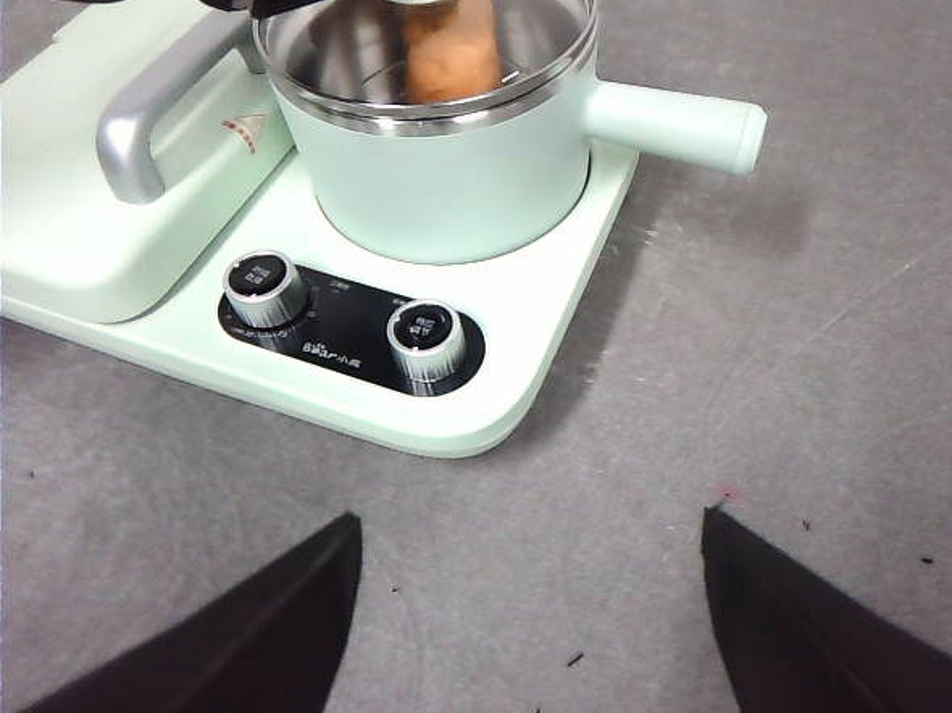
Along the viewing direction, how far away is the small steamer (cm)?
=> It's roughly 31.6 cm from the lens.
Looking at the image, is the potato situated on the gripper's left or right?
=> The potato? left.
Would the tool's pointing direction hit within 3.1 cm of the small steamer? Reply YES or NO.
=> NO
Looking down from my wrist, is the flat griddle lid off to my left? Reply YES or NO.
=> YES
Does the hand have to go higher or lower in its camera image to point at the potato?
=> Head up to aim at the potato.
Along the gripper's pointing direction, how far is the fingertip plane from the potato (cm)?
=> That'd be 26.0 cm.
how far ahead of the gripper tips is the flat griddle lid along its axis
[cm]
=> Approximately 26.0 cm.
